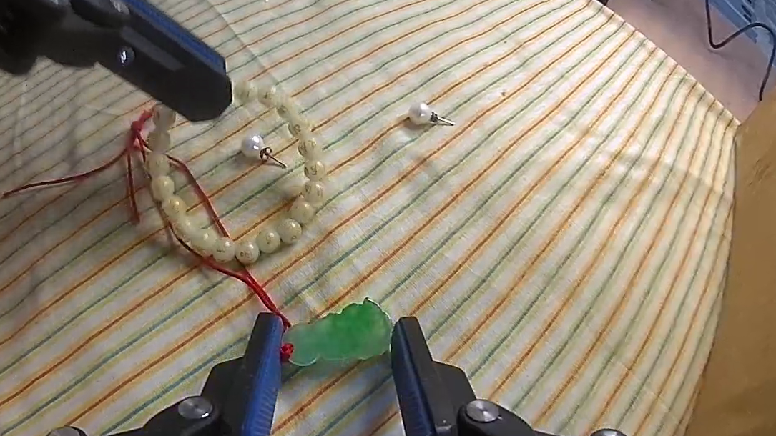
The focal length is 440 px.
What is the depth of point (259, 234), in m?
0.143
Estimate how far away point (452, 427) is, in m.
0.073
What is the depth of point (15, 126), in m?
0.160
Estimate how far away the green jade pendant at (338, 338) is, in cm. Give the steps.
Physical span ≈ 1.5 cm
Edges: (330, 313), (346, 363)
Apparent span = √((346 − 330)² + (363 − 313)²) = 52 px
Depth = focal length × physical span ÷ apparent span = 440 × 1.5 ÷ 52 = 12.7 cm
